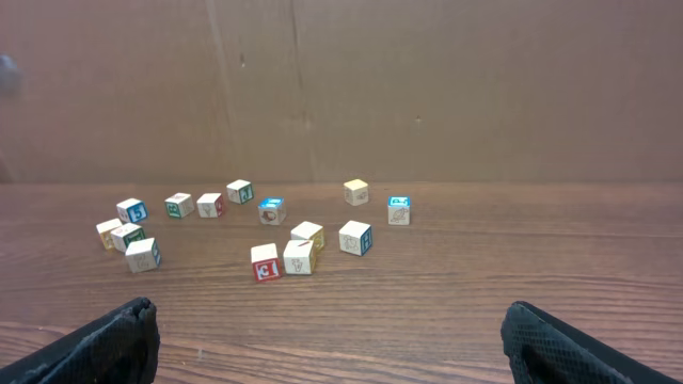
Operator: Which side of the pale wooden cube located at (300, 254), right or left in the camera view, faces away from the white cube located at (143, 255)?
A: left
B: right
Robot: B
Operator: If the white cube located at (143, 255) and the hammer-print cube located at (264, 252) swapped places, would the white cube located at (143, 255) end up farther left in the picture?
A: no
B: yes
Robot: A
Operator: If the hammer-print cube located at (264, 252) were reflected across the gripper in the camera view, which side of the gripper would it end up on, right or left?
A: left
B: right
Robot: B
